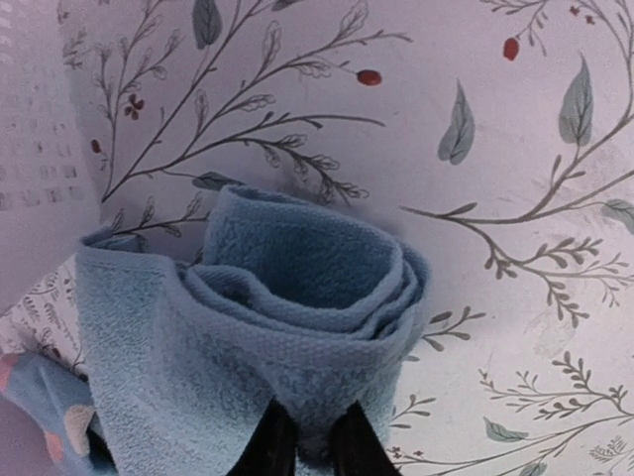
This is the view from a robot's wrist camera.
The depth of pixel column 122, row 356 exceeds that of pixel column 331, row 432 by 6 cm.
The distance from the camera to pixel column 41, row 144 is 11 cm.
The estimated depth of pixel column 546, row 303 from the camera is 10 cm.
The distance separating pixel column 145, row 343 and pixel column 331, row 432 is roughly 10 cm.
From where the picture was taken, pixel column 145, row 343 is about 13 cm away.
